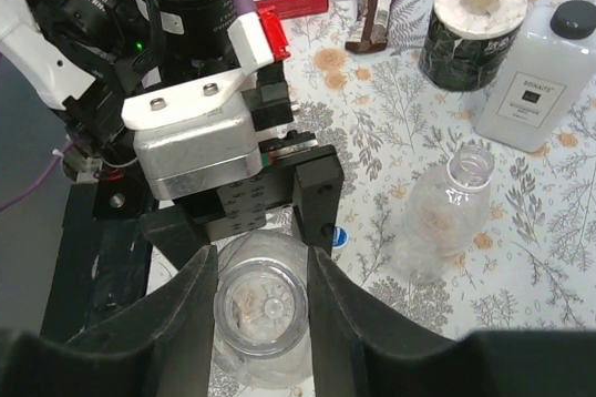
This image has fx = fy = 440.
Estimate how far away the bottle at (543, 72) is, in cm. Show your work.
Physical size: about 7.4 cm
Edges: (509, 55), (580, 91)
Size in pixels = sqrt((580 - 509)^2 + (91 - 55)^2) = 80 px
Depth = focal length * physical size / size in pixels = 440 * 7.4 / 80 = 40.7 cm
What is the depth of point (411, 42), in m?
0.619
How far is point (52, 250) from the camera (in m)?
0.559
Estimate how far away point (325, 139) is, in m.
0.569
